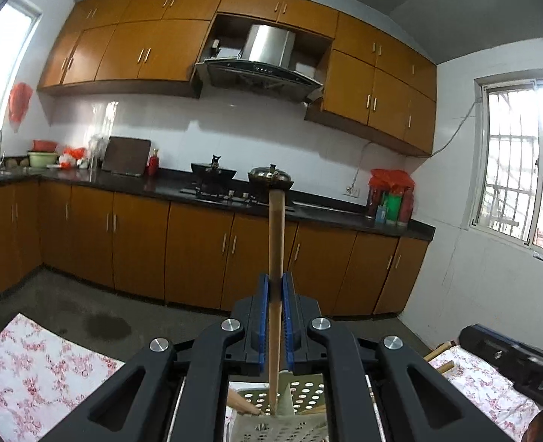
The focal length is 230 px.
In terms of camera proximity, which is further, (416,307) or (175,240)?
(416,307)

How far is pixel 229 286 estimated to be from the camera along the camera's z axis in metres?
1.389

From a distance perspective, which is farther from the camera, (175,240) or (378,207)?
(378,207)

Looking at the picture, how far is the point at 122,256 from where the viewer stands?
48.54 inches

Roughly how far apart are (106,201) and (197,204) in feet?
1.947

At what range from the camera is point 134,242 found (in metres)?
1.227

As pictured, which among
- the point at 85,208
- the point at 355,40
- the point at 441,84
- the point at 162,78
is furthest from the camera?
the point at 441,84

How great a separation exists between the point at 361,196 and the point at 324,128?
0.697 meters

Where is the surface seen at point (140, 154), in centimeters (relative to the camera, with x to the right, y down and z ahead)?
(-104.2, -52.2, 158.2)

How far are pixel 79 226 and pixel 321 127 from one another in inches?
78.80

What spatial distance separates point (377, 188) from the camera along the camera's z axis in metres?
1.873

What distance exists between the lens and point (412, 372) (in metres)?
0.050

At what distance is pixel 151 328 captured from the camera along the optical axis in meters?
1.128

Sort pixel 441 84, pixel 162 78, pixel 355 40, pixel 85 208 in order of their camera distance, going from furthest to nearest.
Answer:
pixel 441 84 → pixel 355 40 → pixel 162 78 → pixel 85 208

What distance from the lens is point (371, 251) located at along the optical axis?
149.9cm

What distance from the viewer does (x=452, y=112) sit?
1.356 m

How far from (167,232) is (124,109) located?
4.075ft

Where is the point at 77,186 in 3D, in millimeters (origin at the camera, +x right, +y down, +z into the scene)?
(-1239, -215, 1082)

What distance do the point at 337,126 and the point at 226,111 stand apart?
0.903m

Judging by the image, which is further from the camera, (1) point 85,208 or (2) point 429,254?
(2) point 429,254

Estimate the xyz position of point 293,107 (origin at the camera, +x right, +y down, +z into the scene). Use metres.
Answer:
(0.176, -0.933, 1.754)

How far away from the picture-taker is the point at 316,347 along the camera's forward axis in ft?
0.224

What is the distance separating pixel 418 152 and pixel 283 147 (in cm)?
122.4
